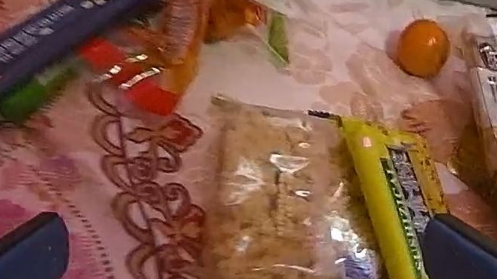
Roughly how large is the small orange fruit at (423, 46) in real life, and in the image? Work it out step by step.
Real size ≈ 3.5 cm
Opposite edges: (410, 73), (436, 21)
Size in pixels = sqrt((436 - 410)^2 + (73 - 21)^2) = 58 px
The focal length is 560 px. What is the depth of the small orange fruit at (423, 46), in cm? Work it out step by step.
Depth = focal length * real size / size in pixels = 560 * 3.5 / 58 = 33.8 cm
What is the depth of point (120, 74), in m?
0.269
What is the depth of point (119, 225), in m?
0.219
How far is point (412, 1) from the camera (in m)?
0.377
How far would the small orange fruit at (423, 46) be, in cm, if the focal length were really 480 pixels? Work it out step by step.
Depth = focal length * real size / size in pixels = 480 * 3.5 / 58 = 29.0 cm
